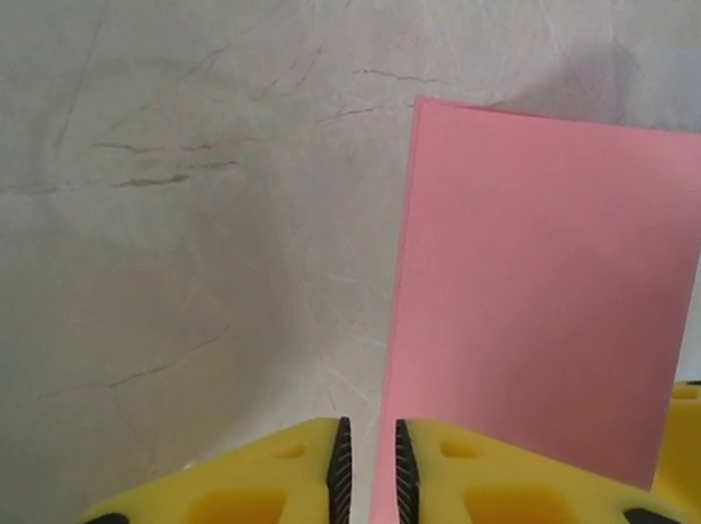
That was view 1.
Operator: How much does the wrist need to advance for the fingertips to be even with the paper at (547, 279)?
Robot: 42 millimetres
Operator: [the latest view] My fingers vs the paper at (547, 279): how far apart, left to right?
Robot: 37 millimetres right
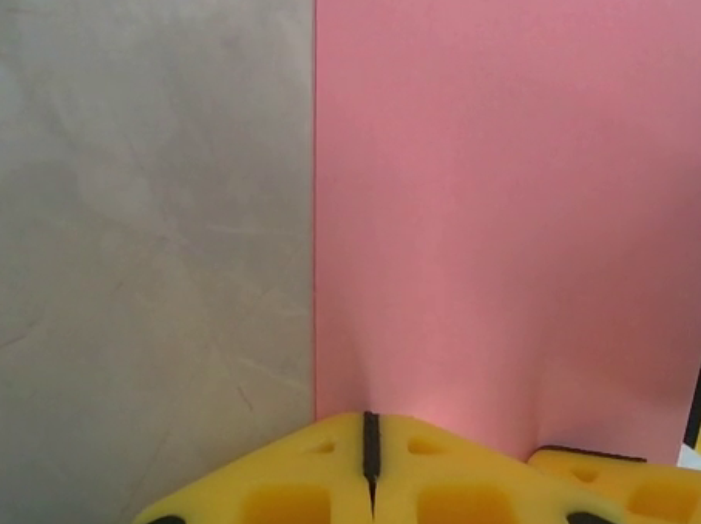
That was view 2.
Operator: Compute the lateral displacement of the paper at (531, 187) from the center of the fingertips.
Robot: 26 millimetres right
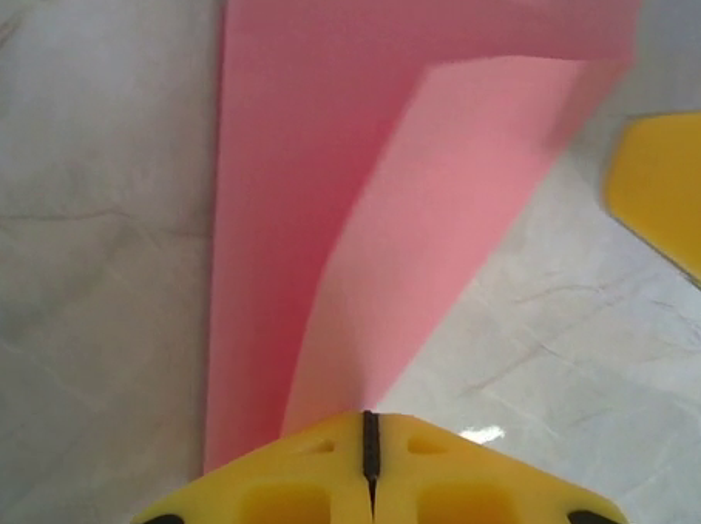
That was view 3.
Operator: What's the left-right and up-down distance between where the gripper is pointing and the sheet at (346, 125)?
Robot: 4 millimetres left / 43 millimetres up
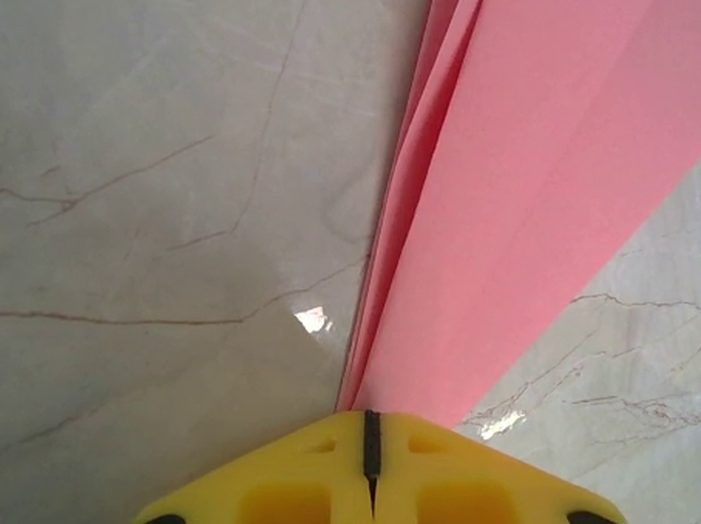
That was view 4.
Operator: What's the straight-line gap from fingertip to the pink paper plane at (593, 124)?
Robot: 69 millimetres
